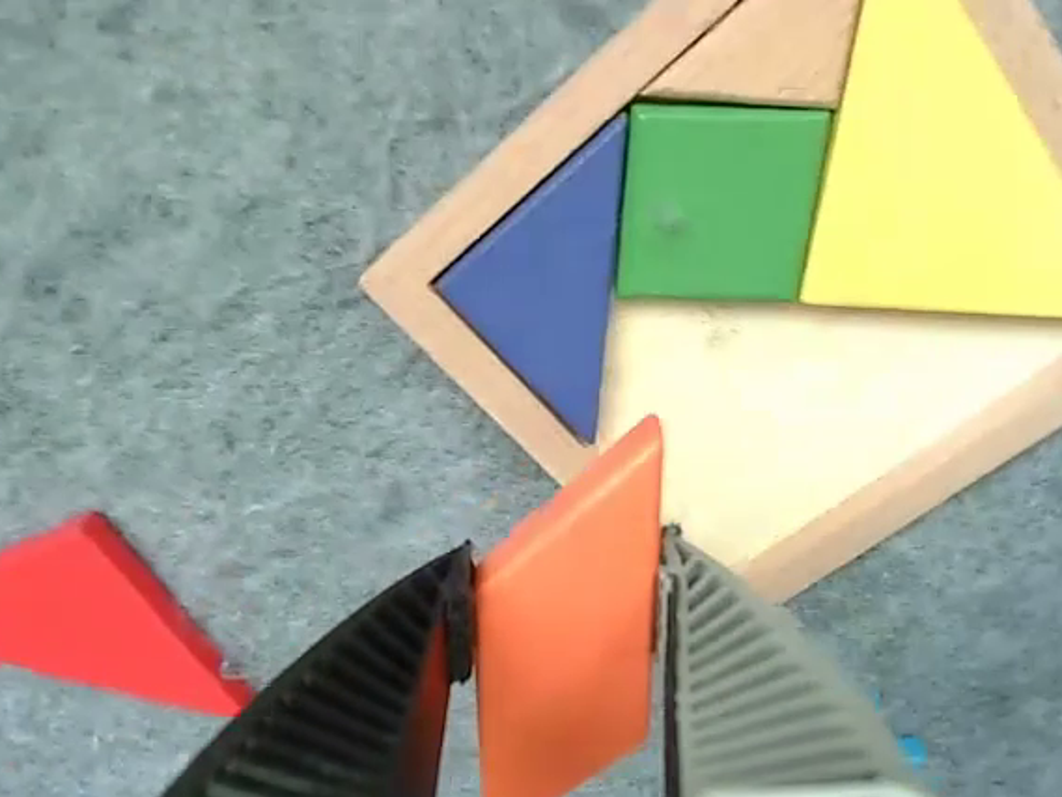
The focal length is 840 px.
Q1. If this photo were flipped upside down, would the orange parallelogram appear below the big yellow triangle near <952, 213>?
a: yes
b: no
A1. b: no

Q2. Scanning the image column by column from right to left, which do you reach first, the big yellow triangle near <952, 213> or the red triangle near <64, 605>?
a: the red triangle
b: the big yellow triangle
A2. b: the big yellow triangle

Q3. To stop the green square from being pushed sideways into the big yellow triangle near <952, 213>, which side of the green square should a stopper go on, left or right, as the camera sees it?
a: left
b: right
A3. b: right

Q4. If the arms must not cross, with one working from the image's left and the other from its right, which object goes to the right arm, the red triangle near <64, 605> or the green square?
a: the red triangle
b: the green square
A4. b: the green square

